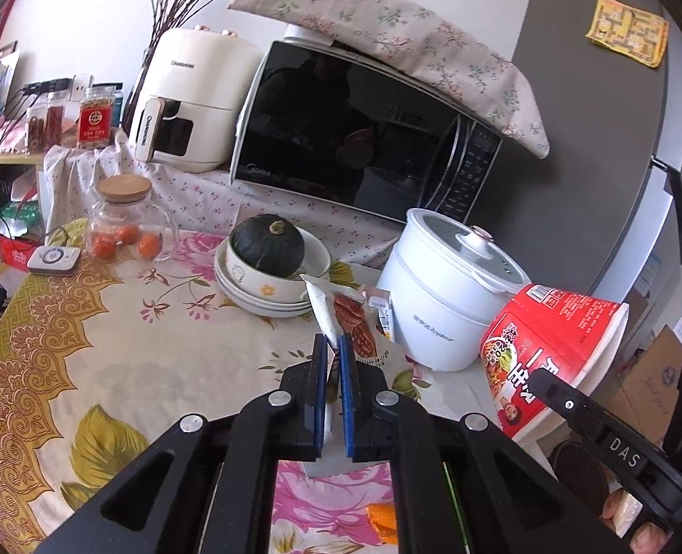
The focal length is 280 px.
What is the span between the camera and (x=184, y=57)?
0.345 metres

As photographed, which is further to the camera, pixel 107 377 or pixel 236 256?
pixel 236 256

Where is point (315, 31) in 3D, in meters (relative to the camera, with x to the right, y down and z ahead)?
(-0.033, -0.347, 0.287)

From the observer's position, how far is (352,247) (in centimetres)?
60.1

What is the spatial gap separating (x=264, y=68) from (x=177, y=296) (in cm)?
36.5

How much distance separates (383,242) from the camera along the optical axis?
0.606 m

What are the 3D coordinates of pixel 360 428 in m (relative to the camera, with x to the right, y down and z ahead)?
(0.006, 0.043, 0.072)

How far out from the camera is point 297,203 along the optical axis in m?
0.518

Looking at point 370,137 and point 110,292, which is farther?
point 370,137

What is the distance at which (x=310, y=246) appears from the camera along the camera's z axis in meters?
0.448

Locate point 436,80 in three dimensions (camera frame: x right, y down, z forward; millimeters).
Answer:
(159, -319, 363)

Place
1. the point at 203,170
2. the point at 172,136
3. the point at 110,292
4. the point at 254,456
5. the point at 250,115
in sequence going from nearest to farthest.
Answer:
the point at 254,456 → the point at 110,292 → the point at 250,115 → the point at 172,136 → the point at 203,170

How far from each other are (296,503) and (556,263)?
61.8 centimetres

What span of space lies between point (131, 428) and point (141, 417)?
0.057 ft

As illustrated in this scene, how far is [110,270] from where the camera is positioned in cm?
32.9

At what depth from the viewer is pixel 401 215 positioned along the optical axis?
0.534 m

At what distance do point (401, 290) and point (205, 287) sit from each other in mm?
289

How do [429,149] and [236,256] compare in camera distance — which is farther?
[429,149]

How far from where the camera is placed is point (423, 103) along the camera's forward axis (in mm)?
403

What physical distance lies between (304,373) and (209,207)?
0.482 metres

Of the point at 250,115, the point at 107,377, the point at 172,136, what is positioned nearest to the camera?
the point at 107,377

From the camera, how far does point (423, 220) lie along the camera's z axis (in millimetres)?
411

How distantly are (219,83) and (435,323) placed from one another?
0.555 metres
